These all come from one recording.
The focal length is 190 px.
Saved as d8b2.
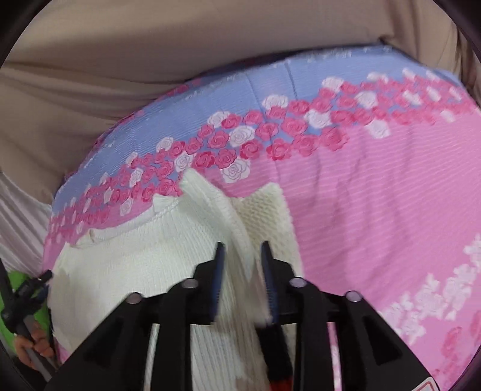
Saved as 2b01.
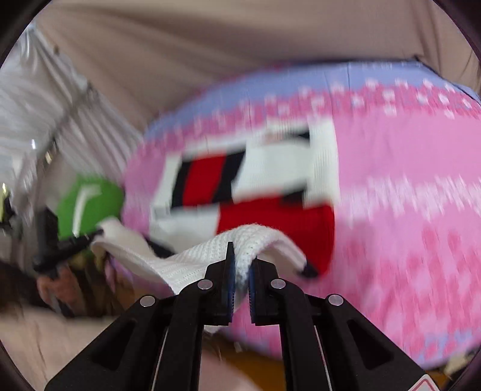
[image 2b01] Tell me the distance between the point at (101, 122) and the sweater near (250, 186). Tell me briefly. Best guess: 87.2 cm.
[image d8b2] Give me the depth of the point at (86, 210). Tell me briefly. 37.2 cm or so.
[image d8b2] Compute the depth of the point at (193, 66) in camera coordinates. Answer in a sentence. The camera is 33.4 cm from the point at (193, 66).
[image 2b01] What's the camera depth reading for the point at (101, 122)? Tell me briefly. Maybe 69.4 cm.
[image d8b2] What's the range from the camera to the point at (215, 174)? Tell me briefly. Depth: 24.3 cm.
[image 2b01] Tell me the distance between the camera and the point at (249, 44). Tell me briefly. Somewhere near 44.4 cm.
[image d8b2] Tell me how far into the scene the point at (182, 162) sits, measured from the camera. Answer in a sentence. The depth is 27.5 cm.
